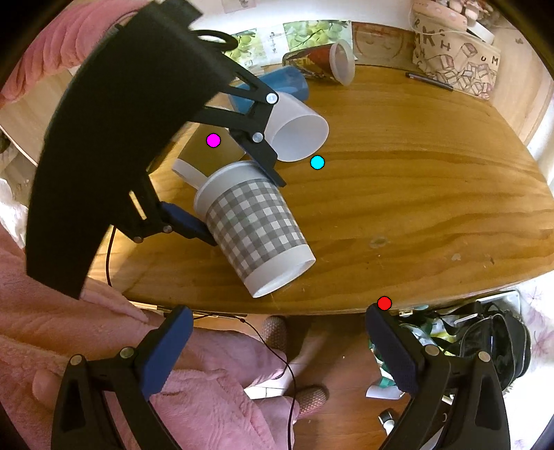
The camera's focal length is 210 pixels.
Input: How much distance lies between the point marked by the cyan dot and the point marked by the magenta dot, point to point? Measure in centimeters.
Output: 11 cm
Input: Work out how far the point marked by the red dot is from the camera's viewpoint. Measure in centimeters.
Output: 15 cm
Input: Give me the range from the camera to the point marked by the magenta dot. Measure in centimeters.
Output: 19 cm
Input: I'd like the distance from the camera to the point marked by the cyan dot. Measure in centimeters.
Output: 22 cm
